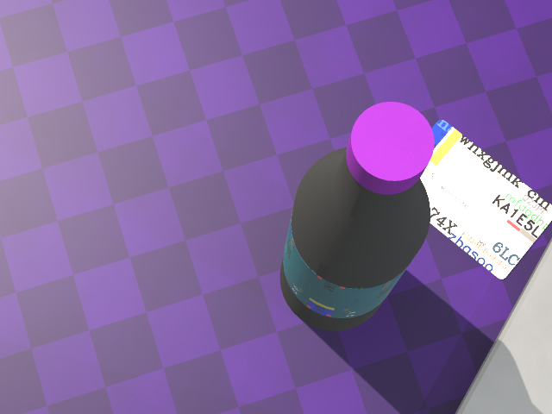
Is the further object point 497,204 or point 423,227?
point 497,204

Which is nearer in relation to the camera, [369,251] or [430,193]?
[369,251]

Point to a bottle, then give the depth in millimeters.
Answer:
(359,219), 448 millimeters

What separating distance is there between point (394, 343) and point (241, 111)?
159 millimetres

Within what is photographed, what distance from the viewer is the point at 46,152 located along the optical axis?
0.64 meters

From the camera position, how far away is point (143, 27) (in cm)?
65.9

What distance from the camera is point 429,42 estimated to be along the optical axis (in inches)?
26.14

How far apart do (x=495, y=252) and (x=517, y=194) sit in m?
0.04

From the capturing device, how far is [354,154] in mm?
399

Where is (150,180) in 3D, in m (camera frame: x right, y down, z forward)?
(-0.071, -0.015, 0.634)

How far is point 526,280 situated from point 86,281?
0.24 meters

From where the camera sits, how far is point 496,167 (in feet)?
2.11

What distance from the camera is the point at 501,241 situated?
63.2cm

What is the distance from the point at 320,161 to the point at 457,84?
0.20 metres

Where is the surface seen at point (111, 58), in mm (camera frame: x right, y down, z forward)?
(-96, -87, 653)

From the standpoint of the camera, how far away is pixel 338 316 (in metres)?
0.57

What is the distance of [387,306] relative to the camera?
62.0 cm

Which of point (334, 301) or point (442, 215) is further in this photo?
point (442, 215)
